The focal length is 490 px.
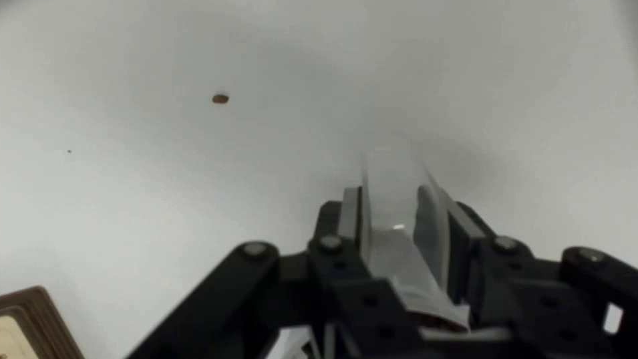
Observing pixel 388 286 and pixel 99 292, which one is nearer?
pixel 388 286

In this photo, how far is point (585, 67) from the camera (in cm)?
25.4

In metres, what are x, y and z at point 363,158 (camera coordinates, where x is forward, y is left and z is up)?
(0.262, -0.023, 0.011)

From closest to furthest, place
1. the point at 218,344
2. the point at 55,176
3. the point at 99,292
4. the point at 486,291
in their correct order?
the point at 218,344
the point at 486,291
the point at 55,176
the point at 99,292

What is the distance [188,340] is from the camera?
94mm

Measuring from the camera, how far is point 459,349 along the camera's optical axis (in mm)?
97

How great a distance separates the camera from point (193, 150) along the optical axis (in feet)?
0.886

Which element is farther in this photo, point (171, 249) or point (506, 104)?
point (171, 249)

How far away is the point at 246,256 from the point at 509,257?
0.215 feet

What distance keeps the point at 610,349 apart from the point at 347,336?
0.153ft

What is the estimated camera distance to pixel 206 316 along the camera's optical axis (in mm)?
100

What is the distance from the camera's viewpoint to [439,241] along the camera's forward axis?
0.164 metres

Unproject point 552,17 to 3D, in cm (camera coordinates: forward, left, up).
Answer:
(24.4, -11.5, 8.0)

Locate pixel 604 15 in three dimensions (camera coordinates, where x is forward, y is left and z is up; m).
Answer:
(0.244, -0.140, 0.080)

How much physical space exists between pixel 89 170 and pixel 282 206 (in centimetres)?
11.2

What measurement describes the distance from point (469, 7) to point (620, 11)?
0.072 m

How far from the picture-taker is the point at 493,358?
0.095 metres

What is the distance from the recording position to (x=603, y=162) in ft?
0.895

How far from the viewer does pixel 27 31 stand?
246 mm

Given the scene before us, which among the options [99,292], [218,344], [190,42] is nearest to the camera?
[218,344]

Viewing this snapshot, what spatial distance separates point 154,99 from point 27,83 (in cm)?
6.9

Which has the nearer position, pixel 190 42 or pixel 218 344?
pixel 218 344

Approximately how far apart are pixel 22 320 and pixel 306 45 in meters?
0.225
